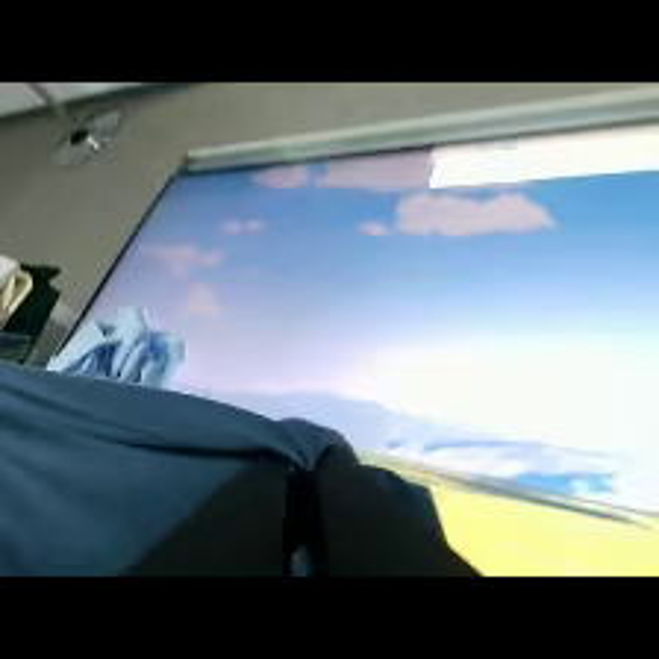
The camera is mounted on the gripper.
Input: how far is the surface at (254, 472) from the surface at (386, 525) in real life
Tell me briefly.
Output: Roughly 35mm.
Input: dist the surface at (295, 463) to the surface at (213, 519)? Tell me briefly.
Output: It's about 35mm.
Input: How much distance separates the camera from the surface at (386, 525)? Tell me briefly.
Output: Close to 115mm.
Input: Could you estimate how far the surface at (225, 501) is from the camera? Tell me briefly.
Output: 125mm.
